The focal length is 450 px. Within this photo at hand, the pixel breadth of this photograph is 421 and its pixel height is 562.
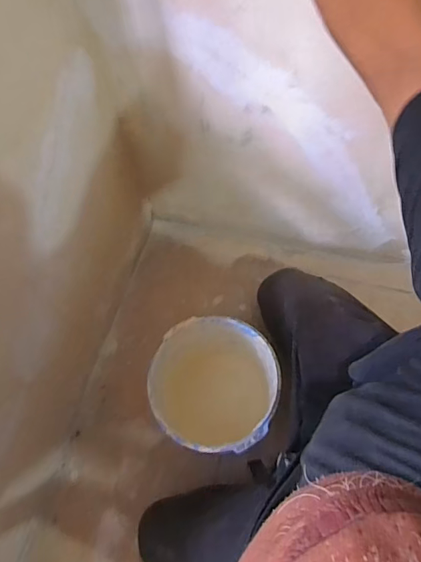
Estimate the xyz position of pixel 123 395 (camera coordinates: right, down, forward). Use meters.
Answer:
(-0.175, 0.228, 0.918)

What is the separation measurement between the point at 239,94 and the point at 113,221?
0.33 meters

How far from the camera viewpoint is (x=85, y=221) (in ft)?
2.44

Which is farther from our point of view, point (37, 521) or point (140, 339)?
point (140, 339)

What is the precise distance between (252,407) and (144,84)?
0.63 m

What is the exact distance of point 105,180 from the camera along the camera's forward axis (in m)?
0.77

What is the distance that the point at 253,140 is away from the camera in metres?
0.73

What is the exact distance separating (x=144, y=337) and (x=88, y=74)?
1.716ft

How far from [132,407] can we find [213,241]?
0.38 metres

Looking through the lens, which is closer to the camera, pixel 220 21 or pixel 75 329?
pixel 220 21

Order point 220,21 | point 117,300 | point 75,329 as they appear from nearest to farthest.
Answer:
point 220,21 → point 75,329 → point 117,300

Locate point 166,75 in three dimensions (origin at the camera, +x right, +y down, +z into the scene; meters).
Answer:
(-0.065, -0.300, 0.652)

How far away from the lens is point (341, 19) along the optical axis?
317mm

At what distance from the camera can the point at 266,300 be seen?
879mm

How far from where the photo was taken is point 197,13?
550 mm

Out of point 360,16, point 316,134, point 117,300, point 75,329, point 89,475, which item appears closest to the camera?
point 360,16

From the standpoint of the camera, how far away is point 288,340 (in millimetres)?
778

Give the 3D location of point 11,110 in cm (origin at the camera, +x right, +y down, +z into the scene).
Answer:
(-23.0, -19.7, 51.9)

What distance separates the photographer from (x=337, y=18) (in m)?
0.32

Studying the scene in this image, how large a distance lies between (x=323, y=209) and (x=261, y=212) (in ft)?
0.41

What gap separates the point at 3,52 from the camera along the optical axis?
0.48 metres

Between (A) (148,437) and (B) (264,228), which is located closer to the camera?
(A) (148,437)

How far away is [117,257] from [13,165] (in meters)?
0.36
